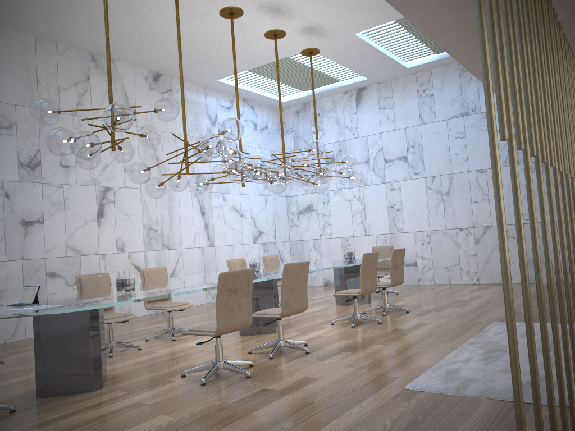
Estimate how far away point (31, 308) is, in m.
4.068
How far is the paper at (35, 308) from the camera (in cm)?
402.0
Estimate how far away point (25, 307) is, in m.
4.132
